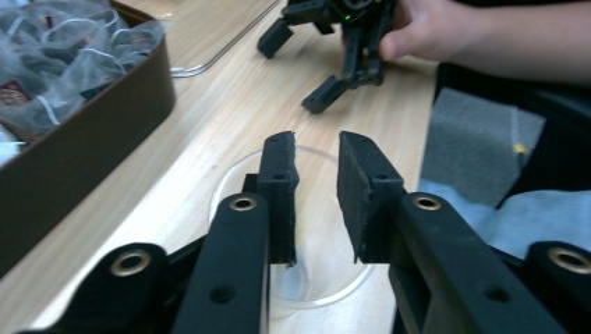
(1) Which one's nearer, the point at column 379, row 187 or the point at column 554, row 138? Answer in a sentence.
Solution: The point at column 379, row 187 sits closer.
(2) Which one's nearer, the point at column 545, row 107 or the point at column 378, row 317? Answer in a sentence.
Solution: The point at column 378, row 317 sits closer.
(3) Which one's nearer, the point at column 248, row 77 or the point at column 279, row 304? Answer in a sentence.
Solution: The point at column 279, row 304 sits closer.
